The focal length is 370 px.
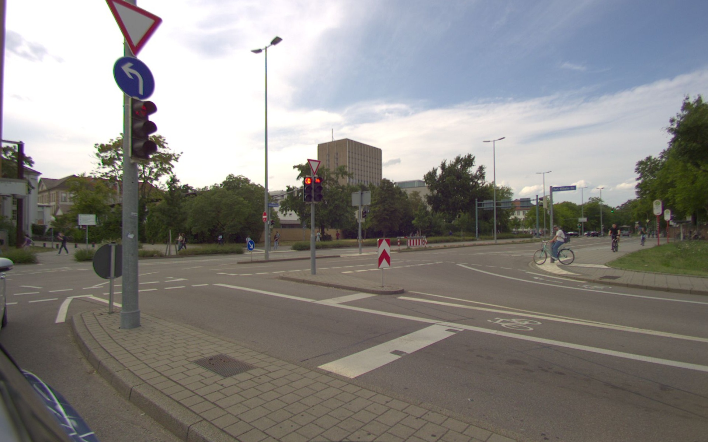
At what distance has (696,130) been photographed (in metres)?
22.1

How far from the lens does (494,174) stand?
43.9 metres

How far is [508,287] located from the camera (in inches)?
421

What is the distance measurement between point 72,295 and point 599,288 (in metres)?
14.2

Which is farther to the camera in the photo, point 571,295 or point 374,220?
point 374,220

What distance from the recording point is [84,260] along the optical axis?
2670 centimetres

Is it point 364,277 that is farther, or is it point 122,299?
point 364,277

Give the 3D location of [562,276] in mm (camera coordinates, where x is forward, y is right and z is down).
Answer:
(13764, 8010, 2063)

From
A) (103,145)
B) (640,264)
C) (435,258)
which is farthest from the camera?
(103,145)

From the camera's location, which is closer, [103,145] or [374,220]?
[103,145]

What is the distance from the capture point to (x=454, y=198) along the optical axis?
261ft

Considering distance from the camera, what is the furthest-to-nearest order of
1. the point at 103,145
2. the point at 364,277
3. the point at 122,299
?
the point at 103,145, the point at 364,277, the point at 122,299

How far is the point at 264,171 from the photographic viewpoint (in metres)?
21.3

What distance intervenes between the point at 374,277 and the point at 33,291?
992cm

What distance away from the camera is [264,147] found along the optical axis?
2135 cm

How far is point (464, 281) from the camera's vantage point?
1184 cm

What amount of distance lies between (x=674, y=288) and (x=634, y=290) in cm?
120

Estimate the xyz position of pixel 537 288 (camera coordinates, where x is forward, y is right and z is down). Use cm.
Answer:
(1074, 551, 197)

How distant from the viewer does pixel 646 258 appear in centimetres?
1731

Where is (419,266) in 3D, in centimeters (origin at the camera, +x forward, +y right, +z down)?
(1647, 319, 201)

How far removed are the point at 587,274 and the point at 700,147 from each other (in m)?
16.4

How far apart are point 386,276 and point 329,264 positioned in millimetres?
5664

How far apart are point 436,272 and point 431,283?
9.42ft
